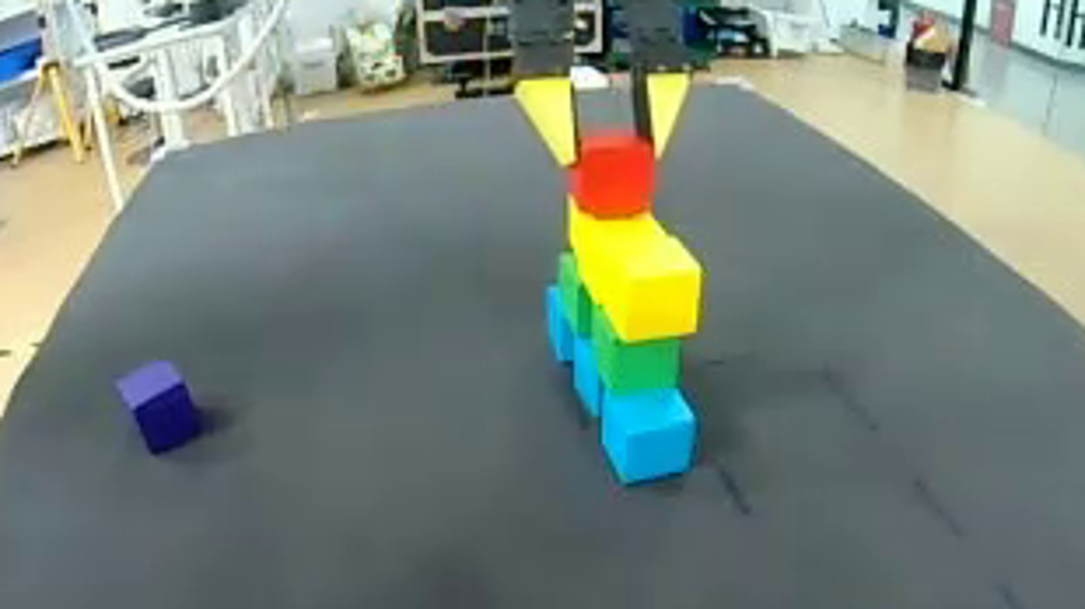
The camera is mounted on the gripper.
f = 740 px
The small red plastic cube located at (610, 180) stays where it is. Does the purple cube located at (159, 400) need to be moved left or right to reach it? Right
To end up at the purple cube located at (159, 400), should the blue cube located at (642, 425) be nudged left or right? Left
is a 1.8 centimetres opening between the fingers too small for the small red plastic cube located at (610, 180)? Yes
